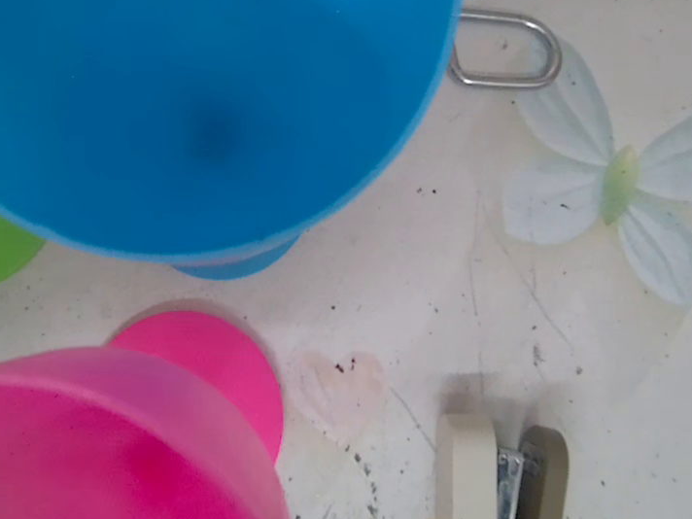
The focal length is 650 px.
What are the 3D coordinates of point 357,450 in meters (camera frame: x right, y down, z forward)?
(0.003, 0.066, 0.252)

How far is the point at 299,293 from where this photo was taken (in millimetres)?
252

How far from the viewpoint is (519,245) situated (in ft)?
0.873

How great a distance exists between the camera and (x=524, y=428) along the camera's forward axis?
0.262 metres

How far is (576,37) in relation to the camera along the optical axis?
276 millimetres

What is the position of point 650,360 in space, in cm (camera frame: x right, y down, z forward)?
(11.9, 3.6, 27.1)

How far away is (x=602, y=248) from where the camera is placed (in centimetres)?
27.1

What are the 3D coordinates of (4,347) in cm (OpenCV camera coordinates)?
(-12.7, 3.0, 23.6)

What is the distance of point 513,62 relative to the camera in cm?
27.1

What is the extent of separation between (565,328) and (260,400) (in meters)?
0.122

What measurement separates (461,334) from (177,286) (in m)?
0.111

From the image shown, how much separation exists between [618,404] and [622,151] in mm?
95

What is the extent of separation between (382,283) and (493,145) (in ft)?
0.229

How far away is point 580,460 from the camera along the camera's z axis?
264 mm

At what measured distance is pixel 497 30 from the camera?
0.271 metres

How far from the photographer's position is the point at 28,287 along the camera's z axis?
0.238m
